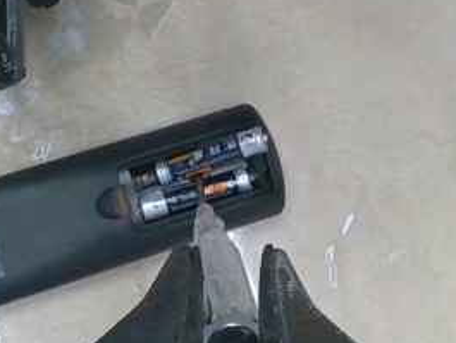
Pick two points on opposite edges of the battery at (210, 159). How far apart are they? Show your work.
Real size ≈ 5.3 cm
Endpoints: (134, 186), (267, 139)
Apparent size = sqrt((267 - 134)^2 + (186 - 139)^2) = 141 px
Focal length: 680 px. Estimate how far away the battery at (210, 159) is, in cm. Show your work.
Depth = focal length * real size / apparent size = 680 * 5.3 / 141 = 25.6 cm
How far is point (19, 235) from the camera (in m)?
0.248
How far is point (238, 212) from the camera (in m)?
0.259
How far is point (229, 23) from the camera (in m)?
0.281
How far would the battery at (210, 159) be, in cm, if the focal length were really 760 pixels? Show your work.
Depth = focal length * real size / apparent size = 760 * 5.3 / 141 = 28.6 cm
